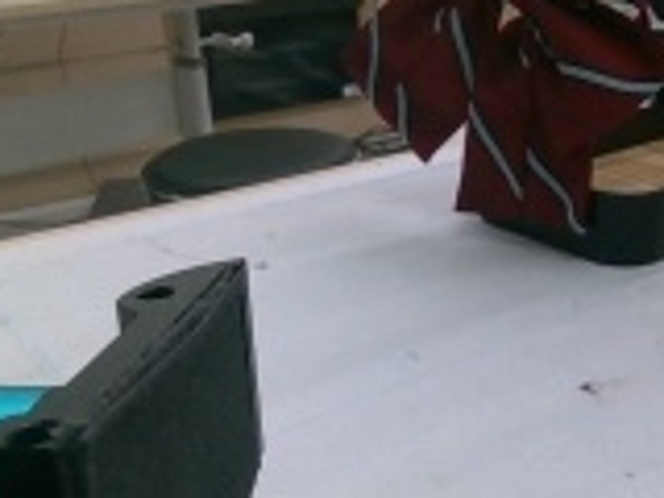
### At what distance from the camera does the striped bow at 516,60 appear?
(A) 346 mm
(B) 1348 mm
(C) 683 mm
(A)

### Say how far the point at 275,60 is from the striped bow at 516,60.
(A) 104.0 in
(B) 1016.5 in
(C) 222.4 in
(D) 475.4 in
(A)

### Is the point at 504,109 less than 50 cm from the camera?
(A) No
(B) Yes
(B)

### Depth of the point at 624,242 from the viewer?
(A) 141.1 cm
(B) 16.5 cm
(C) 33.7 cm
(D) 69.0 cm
(C)

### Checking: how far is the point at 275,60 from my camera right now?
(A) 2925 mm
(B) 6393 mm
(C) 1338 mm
(A)

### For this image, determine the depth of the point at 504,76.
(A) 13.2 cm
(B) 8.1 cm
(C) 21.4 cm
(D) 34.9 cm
(D)

